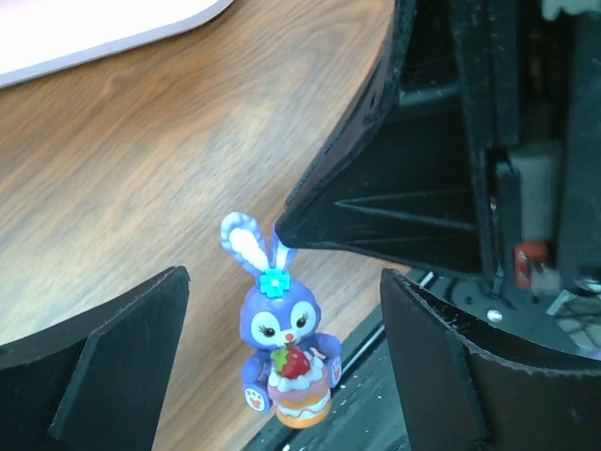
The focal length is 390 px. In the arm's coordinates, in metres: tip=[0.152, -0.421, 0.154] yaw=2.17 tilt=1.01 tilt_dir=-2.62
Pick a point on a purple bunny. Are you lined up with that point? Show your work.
Purple bunny: at (278, 340)
Spot straight below the gripper: (279, 278)
Gap right in the picture ≈ 0.001 m
Gap up in the picture ≈ -0.026 m
Picture right, in the arm's axes = (cos(yaw), sin(yaw)) = (cos(2.17), sin(2.17)) = (-0.564, 0.826)
Picture up, in the arm's axes = (-sin(yaw), cos(yaw)) = (-0.826, -0.564)
Move = gap right × picture right + gap up × picture up = 0.001 × (-0.564, 0.826) + (-0.026) × (-0.826, -0.564) = (0.021, 0.015) m
Goal = tip + move = (0.152, -0.421) + (0.021, 0.015) = (0.173, -0.406) m
Length of the move = √(0.021² + 0.015²) = 0.026 m
Lined up (within 0.02 m)? 0.026 ≥ 0.02, so no
